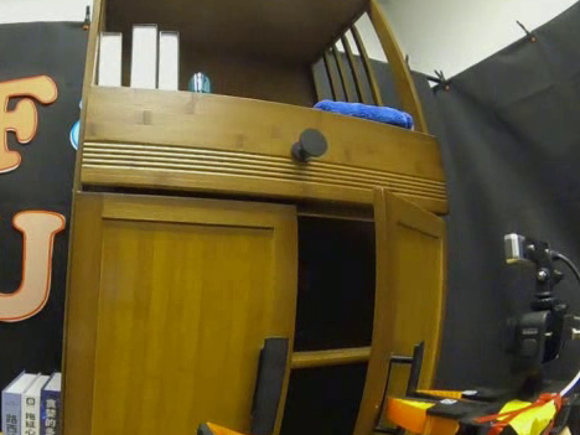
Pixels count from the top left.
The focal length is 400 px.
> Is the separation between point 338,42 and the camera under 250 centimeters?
Yes.
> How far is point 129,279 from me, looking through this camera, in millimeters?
Around 415 millimeters.
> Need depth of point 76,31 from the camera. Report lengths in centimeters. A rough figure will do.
97 centimeters from the camera.
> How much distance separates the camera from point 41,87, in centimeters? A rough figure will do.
Looks like 88 centimeters.
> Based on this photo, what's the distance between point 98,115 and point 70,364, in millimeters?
approx 346 millimeters
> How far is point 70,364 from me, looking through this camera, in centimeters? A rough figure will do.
Depth: 36 centimeters.
